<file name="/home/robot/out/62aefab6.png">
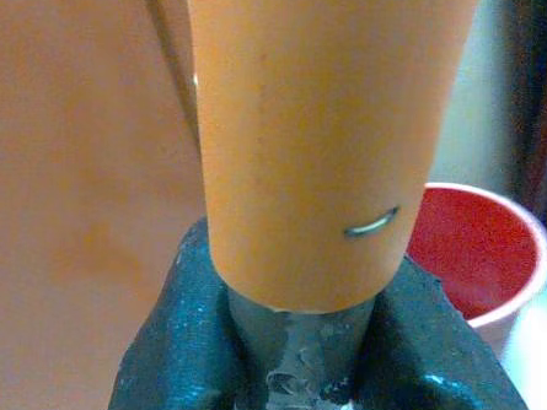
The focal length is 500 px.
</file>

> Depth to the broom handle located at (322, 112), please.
Roughly 5.6 cm.
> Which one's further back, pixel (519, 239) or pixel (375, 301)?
Pixel (519, 239).
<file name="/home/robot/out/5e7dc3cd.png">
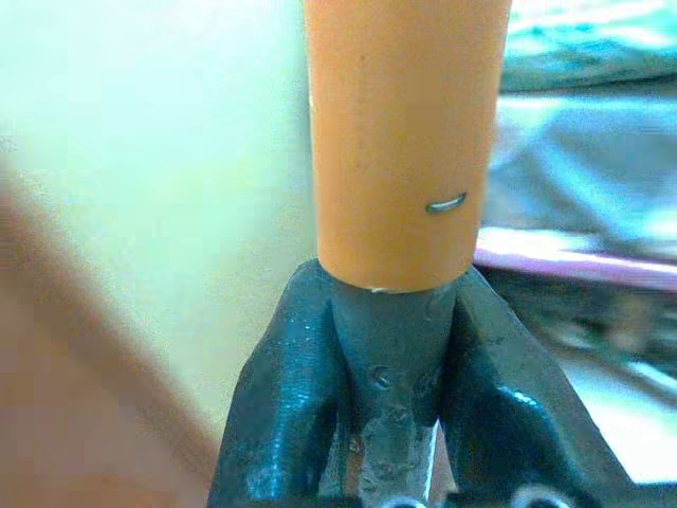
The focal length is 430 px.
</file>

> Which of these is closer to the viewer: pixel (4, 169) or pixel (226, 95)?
Pixel (4, 169).
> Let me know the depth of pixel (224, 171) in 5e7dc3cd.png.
Roughly 56.8 cm.
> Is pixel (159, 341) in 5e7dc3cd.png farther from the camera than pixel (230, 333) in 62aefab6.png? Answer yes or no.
Yes.
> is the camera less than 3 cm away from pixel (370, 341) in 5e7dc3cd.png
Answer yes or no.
No.
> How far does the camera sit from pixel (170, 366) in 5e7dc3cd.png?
Roughly 57.3 cm.
